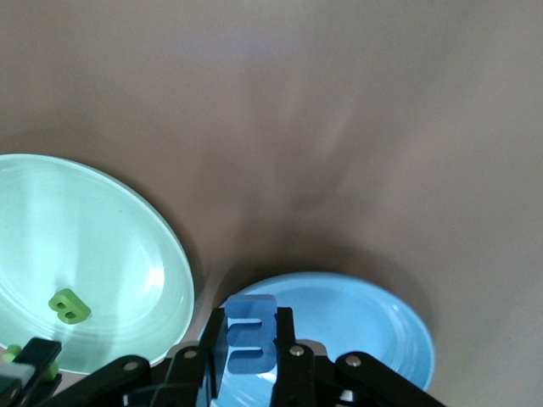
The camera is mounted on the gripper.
Please compare the green plate @ (92, 254) and the point at (71, 171) and say which is nearer to the camera. -> The point at (71, 171)
which is deeper the point at (283, 23) or the point at (348, 376) -> The point at (283, 23)
How far from the green plate @ (92, 254) is the point at (283, 23)? -> 8.7 inches
Tell me the distance between the point at (71, 171) and the point at (28, 144). -> 1.5 inches
